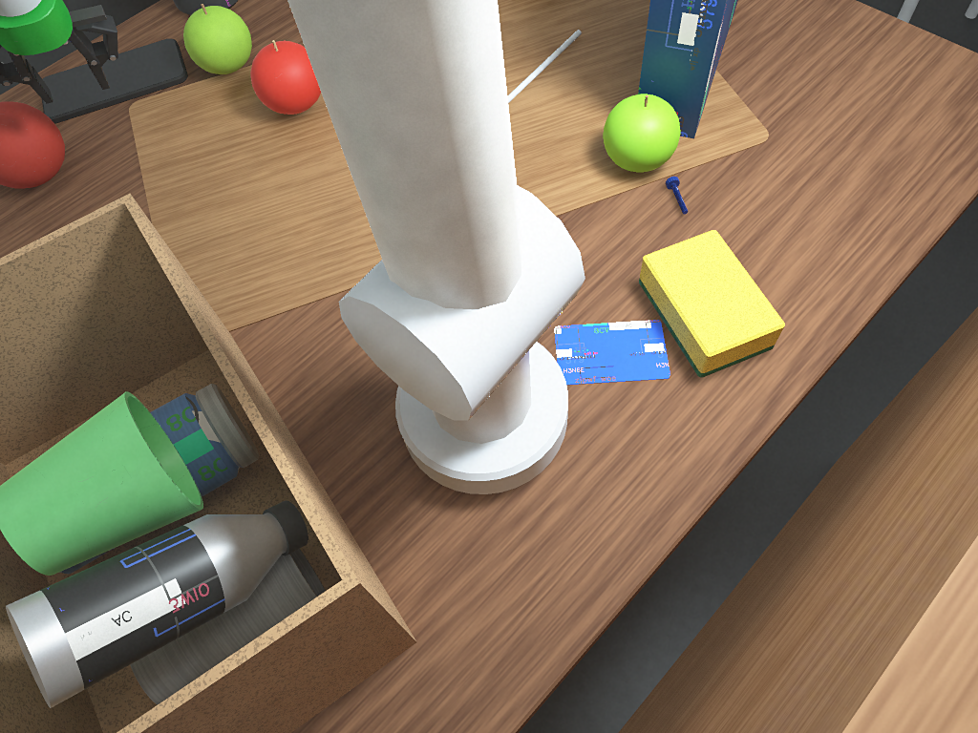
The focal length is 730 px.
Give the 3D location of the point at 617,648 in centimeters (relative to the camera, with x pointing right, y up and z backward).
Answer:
(21.7, -47.7, -124.1)

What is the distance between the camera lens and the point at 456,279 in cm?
35.0

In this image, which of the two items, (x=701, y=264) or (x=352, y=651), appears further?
(x=701, y=264)

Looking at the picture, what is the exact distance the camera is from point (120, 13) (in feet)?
7.236

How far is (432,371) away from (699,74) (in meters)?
0.406

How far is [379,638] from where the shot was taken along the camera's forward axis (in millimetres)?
424

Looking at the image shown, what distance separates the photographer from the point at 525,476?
51.9cm

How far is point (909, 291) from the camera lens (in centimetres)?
154.3

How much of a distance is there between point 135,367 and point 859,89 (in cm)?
69.7

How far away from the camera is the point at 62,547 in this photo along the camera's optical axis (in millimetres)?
396

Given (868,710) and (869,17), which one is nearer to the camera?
(868,710)

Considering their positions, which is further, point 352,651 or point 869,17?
point 869,17

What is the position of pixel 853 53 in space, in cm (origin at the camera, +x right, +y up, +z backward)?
(36.1, 31.0, -72.9)

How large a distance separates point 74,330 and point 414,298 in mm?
292

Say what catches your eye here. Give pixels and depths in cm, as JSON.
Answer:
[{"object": "bottle", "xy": [148, 596], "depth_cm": 36.8}, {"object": "cup", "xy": [96, 490], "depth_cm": 39.3}]

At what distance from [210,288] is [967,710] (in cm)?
60.9

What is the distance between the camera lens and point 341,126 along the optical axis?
0.937 ft

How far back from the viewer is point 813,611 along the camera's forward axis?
1.021ft
